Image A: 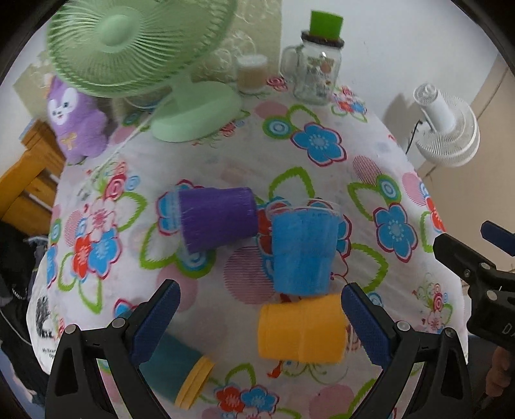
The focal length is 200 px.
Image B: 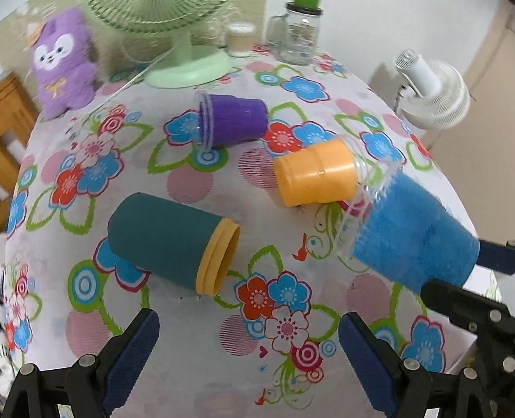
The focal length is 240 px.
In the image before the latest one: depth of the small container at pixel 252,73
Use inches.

Roughly 11 inches.

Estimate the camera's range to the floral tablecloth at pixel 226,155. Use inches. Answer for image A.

Roughly 11 inches.

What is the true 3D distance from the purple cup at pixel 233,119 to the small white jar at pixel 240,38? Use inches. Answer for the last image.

Roughly 12 inches.

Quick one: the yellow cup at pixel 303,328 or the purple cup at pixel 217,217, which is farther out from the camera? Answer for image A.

The purple cup.

